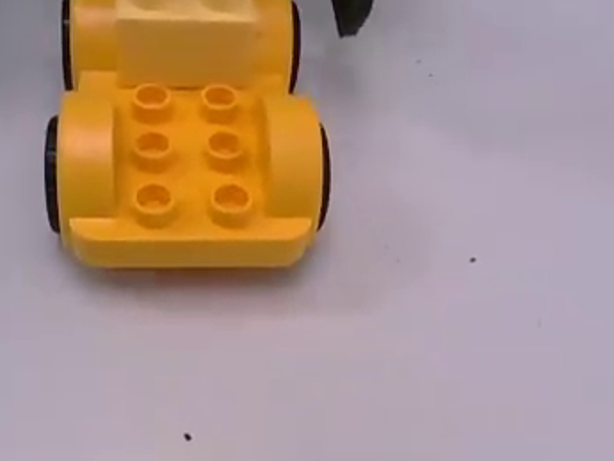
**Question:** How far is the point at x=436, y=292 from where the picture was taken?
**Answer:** 6.7 inches

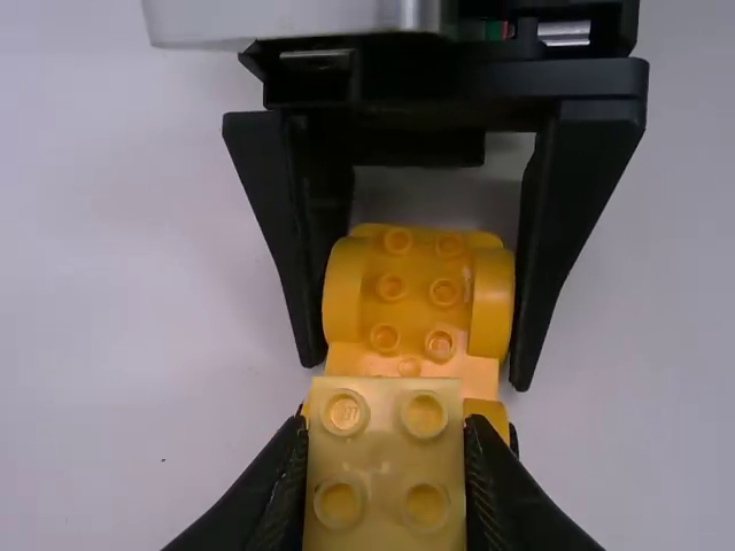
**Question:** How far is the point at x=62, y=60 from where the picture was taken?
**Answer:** 9.2 inches

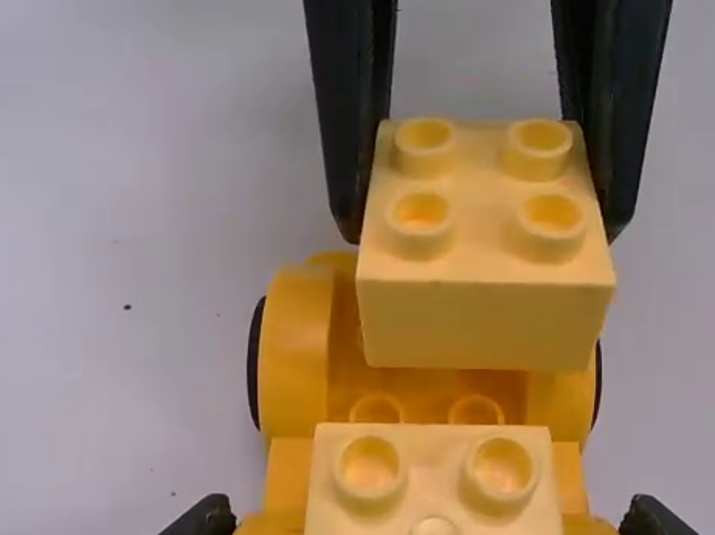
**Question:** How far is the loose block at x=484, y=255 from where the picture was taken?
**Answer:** 3.1 inches

